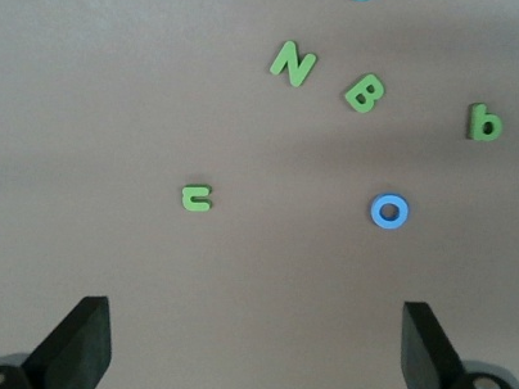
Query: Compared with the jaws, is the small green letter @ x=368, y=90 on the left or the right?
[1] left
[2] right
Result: 2
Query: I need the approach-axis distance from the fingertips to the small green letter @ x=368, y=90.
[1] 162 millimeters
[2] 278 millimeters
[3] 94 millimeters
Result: 2
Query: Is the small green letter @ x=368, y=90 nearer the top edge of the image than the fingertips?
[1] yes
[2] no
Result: 1
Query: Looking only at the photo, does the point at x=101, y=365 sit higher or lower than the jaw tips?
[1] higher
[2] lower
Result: 2
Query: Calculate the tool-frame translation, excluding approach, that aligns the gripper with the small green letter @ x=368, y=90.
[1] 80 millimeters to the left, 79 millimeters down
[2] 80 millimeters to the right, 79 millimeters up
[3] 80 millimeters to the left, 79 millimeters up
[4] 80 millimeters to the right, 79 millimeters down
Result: 2
